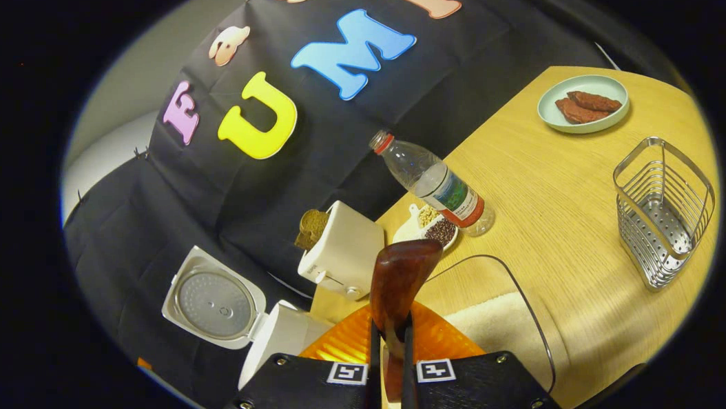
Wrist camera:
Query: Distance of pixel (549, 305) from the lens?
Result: Close to 5.9 in.
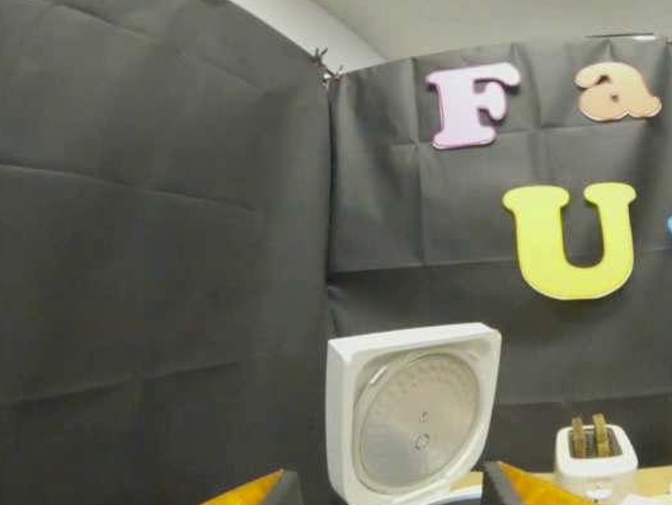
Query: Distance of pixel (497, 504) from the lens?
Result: Close to 4.0 in.
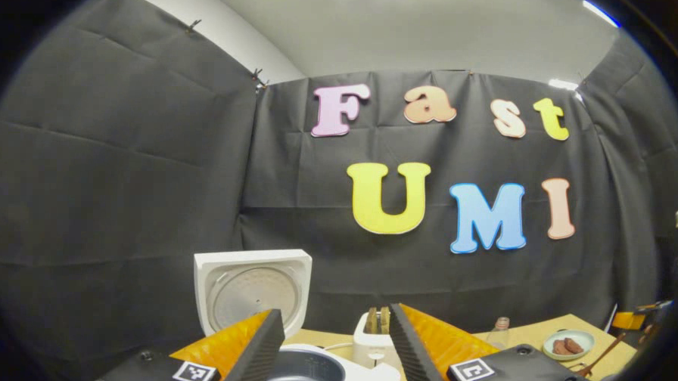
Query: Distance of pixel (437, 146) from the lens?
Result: Close to 39.0 in.
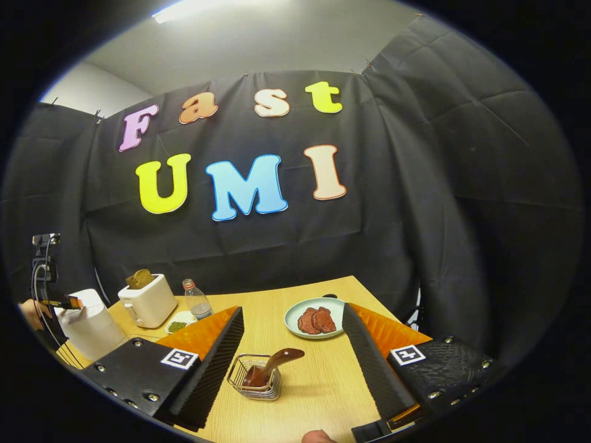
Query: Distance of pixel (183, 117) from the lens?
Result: Close to 31.6 in.
